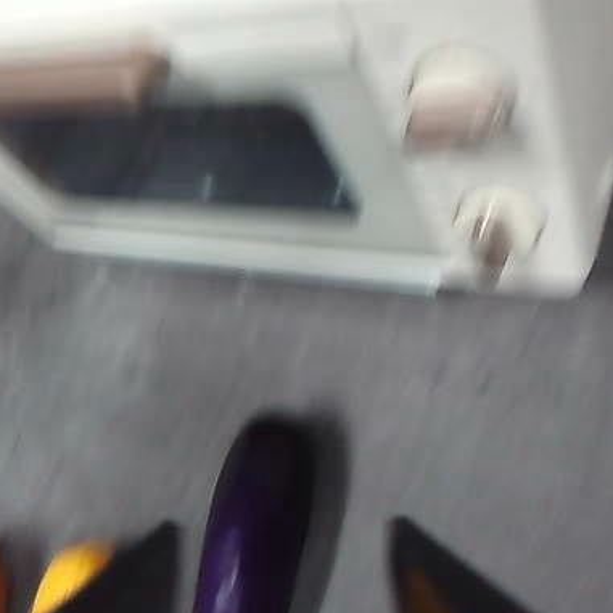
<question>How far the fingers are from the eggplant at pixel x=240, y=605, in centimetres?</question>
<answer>The gap is 21.2 cm.</answer>
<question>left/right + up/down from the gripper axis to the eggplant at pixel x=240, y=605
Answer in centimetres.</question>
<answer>Move the gripper 1.9 cm left and 14.2 cm down.</answer>
